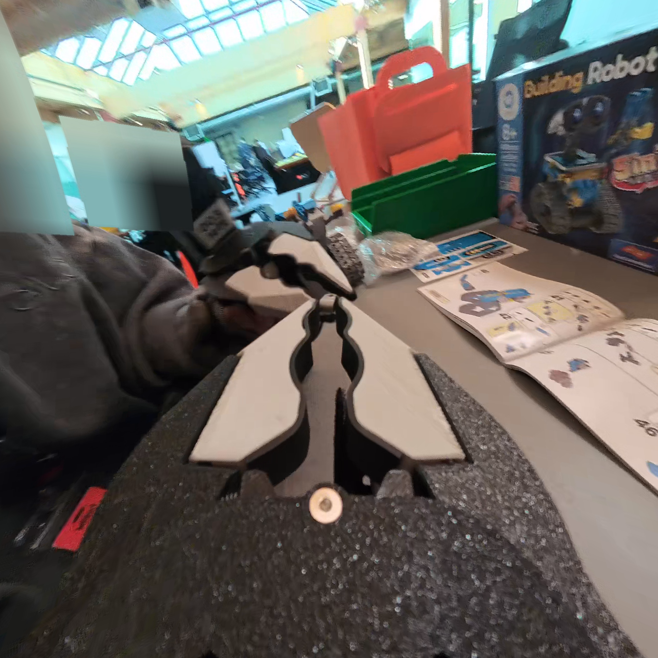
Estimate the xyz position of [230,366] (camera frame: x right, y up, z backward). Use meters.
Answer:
(-0.032, -0.012, -0.090)

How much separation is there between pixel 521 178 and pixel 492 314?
284mm

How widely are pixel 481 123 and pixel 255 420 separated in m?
1.533

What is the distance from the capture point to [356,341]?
3.97 inches

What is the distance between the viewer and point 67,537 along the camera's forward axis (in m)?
0.254

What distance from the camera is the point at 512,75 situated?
1.267 feet

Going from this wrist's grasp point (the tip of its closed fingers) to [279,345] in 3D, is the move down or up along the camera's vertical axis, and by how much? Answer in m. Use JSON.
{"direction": "down", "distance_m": 0.021}

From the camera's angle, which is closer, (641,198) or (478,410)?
(478,410)

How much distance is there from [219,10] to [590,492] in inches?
278.51

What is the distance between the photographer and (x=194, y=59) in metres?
4.864

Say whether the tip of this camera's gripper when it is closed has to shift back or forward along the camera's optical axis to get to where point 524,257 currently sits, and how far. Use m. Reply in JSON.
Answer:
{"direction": "forward", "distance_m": 0.264}

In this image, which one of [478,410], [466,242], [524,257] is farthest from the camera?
[466,242]

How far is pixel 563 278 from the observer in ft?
1.161

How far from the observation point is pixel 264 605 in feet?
0.132

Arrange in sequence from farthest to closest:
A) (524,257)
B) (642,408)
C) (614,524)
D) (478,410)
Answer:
1. (524,257)
2. (642,408)
3. (614,524)
4. (478,410)

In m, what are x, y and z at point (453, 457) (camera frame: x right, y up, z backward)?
(0.029, -0.030, -0.064)

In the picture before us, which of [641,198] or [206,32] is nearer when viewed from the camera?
[641,198]

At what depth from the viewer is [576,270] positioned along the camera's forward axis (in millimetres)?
357

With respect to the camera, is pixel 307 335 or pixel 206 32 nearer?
pixel 307 335

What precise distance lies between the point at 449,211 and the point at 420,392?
569mm

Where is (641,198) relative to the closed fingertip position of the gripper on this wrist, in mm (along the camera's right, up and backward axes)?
(335, 124, -143)

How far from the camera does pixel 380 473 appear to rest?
71 millimetres

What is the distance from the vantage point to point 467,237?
20.81 inches

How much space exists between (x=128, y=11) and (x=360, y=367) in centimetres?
535.4

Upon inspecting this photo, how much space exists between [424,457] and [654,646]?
0.181 metres

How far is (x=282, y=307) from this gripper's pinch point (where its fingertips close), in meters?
0.037

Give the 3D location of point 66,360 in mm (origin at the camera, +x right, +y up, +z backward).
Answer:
(-262, -32, -276)
